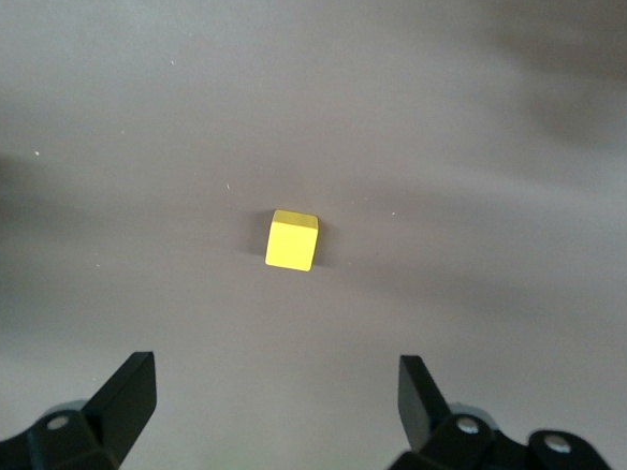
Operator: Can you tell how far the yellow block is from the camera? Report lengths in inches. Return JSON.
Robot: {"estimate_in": 17.4}
